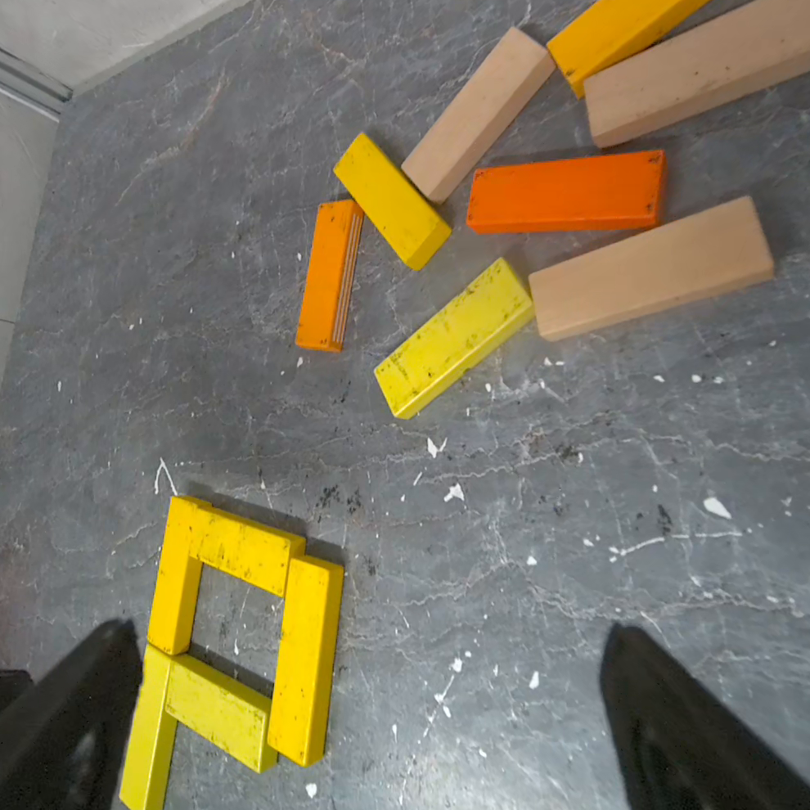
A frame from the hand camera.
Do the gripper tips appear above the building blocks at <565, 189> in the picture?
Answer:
No
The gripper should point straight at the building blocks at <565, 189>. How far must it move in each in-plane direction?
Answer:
Right 8.6 cm; up 3.0 cm
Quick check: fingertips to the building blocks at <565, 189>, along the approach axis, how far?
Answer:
19.7 cm
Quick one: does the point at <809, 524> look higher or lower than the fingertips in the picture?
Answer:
Higher
